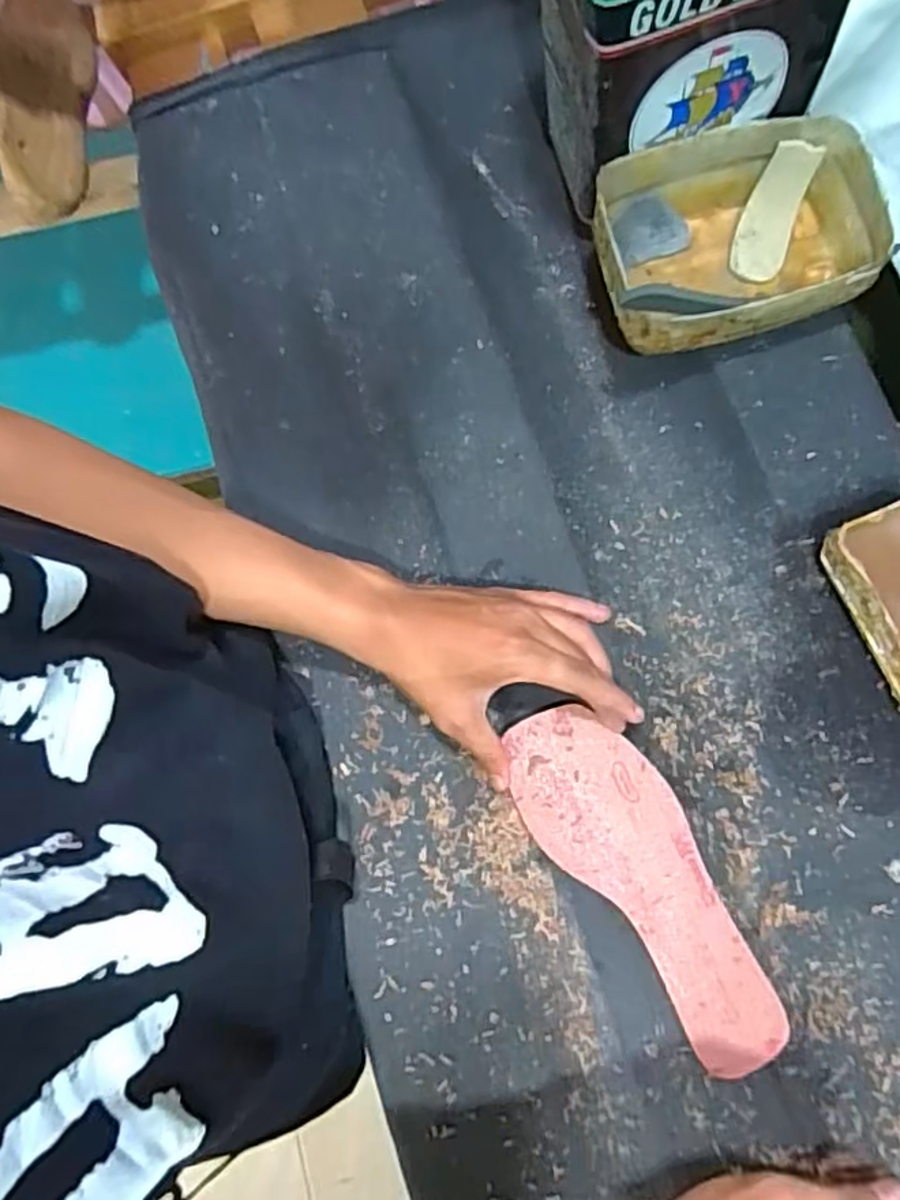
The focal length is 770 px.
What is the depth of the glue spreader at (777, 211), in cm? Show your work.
Edges: (800, 140), (747, 283)
True size ≈ 10.7 cm
Size in the image = √((800 − 747)² + (283 − 140)²) = 153 px
Depth = focal length × true size / size in the image = 770 × 10.7 / 153 = 53.8 cm
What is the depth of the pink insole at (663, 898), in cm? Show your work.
Edges: (529, 716), (780, 1053)
True size ≈ 25.8 cm
Size in the image = √((780 − 529)² + (1053 − 716)²) = 420 px
Depth = focal length × true size / size in the image = 770 × 25.8 / 420 = 47.3 cm
